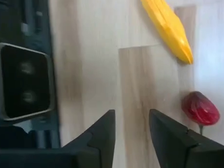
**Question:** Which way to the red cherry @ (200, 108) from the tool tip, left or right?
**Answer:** right

